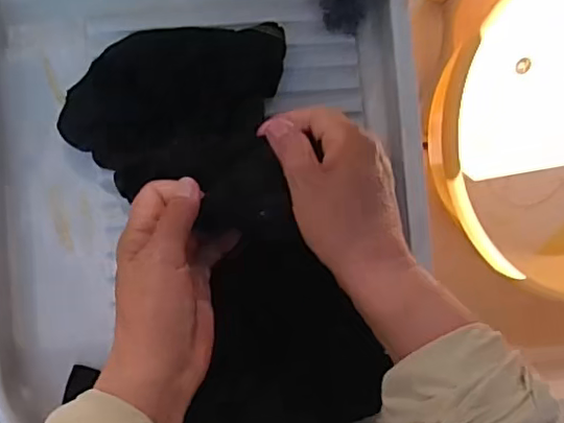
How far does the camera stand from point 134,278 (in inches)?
13.14

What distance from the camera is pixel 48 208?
0.44 meters

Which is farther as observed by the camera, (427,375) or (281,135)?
(281,135)

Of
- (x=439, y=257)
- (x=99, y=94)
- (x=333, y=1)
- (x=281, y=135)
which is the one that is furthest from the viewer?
(x=439, y=257)

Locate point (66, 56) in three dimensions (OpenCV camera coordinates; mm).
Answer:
(-168, -119, 457)

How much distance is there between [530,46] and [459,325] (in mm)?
433

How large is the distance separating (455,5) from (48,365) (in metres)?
0.50

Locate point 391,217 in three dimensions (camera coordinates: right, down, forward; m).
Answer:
(0.058, 0.004, 0.339)

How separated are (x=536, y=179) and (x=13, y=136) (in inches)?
20.57

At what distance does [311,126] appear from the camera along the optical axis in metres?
0.39

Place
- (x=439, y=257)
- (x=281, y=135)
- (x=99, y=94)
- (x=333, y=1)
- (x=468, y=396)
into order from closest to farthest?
(x=468, y=396), (x=281, y=135), (x=99, y=94), (x=333, y=1), (x=439, y=257)

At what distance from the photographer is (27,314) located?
428 millimetres

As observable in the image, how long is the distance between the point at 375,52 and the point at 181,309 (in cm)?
28.3

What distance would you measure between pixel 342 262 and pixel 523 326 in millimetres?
417

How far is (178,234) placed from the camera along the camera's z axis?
0.34 metres

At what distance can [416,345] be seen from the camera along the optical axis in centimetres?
31.6

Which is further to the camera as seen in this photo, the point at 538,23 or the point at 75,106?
the point at 538,23

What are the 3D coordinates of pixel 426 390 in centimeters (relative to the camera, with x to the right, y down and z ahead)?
(7.0, 8.9, 30.3)

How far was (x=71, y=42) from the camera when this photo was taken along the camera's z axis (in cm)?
45.9

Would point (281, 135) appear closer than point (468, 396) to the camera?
No

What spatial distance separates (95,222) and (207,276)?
0.348ft

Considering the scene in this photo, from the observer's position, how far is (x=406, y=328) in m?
0.32

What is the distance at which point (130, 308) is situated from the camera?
0.32m
